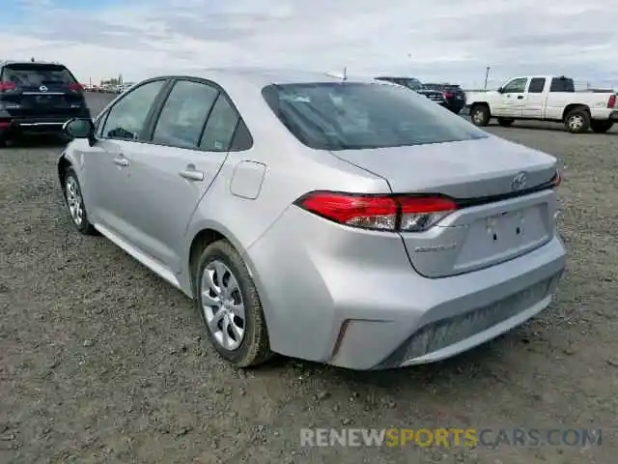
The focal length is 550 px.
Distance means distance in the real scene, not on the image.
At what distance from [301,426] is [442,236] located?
3.54 feet

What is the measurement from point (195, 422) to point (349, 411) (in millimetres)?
720

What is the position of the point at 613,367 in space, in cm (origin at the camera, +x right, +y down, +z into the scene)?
(168, 75, 304)

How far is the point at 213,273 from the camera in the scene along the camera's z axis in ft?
9.69

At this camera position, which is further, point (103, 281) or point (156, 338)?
point (103, 281)

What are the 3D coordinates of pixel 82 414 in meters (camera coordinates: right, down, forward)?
(-1.05, 0.84, 2.55)

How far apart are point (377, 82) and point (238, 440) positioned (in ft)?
7.53

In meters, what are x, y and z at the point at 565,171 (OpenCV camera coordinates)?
(4.40, -1.04, 9.45)

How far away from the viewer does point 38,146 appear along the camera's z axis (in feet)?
38.0

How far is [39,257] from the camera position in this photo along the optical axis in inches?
181

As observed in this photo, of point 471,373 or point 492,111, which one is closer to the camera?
point 471,373

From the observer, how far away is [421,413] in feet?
8.59

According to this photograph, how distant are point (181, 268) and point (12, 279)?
5.52ft

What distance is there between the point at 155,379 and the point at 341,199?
1423mm

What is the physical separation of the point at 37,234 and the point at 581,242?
5.16 m

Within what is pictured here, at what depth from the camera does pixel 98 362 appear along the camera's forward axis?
118 inches

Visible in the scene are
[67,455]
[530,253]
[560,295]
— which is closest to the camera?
[67,455]

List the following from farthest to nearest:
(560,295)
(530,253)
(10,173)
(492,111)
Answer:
1. (492,111)
2. (10,173)
3. (560,295)
4. (530,253)

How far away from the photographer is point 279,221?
2438 mm

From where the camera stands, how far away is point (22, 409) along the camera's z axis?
2588mm

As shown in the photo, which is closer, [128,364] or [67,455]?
[67,455]

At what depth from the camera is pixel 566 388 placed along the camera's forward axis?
2.83 m

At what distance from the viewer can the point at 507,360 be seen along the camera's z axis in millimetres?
3092
